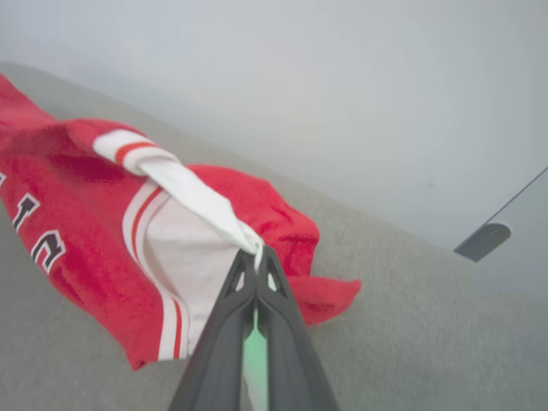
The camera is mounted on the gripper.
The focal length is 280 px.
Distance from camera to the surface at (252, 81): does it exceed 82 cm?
no
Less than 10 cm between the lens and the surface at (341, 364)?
no
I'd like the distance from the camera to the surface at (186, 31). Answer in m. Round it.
0.48 m
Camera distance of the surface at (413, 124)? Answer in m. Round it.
0.42 m
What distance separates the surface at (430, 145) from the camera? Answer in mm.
422 mm
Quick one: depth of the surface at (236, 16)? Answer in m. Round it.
0.43 m
